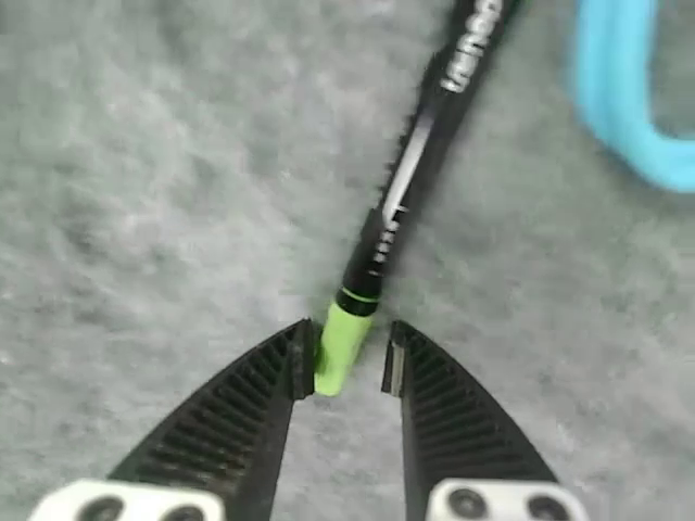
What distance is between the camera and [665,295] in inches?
4.57

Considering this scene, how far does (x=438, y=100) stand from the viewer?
9.7cm

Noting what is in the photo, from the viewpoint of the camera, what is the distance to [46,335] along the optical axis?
126 millimetres

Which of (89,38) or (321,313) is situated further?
(321,313)

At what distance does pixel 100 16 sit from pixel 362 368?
0.096 m

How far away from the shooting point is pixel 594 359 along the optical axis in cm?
12.4

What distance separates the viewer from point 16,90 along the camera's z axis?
9.9cm

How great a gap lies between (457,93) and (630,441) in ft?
0.353

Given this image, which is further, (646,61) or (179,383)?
(179,383)

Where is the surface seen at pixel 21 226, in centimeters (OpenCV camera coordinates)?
(-7.7, -0.8, 11.2)

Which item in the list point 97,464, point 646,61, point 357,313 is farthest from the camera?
point 97,464

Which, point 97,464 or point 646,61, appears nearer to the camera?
point 646,61

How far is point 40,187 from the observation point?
0.108 meters

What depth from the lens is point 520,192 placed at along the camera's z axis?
106 mm

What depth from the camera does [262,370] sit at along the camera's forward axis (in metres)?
0.110

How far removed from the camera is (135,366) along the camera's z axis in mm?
129

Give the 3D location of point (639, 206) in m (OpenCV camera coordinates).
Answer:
(0.061, -0.012, 0.107)

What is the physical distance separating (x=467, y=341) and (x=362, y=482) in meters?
0.059

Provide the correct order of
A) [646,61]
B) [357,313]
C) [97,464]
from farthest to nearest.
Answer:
[97,464], [357,313], [646,61]

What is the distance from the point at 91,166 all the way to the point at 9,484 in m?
0.115

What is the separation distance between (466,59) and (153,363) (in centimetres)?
10.5

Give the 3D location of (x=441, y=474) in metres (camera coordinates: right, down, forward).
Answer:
(0.014, 0.036, 0.082)

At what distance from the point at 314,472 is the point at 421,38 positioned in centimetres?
12.1
